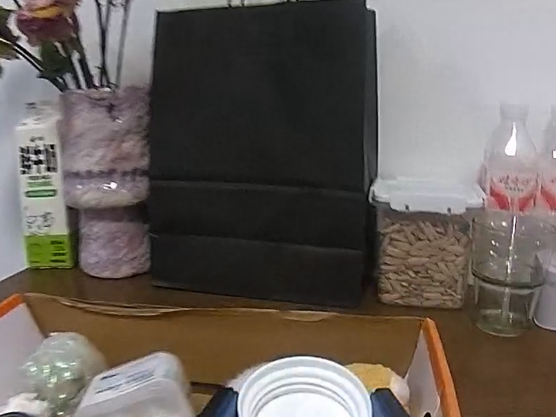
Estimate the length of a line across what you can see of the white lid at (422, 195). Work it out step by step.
Real size ~ 12.1 cm
Endpoints: (371, 192), (484, 199)
Size in pixels = sqrt((484 - 371)**2 + (199 - 192)**2) = 113 px
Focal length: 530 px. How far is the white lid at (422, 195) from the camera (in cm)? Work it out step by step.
Distance from the camera = focal length * real size / size in pixels = 530 * 12.1 / 113 = 56.8 cm
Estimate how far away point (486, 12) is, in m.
0.547
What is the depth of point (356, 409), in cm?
14.6
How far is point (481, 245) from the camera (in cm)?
53.1
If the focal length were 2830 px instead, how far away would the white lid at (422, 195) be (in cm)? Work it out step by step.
Distance from the camera = focal length * real size / size in pixels = 2830 * 12.1 / 113 = 303.0 cm
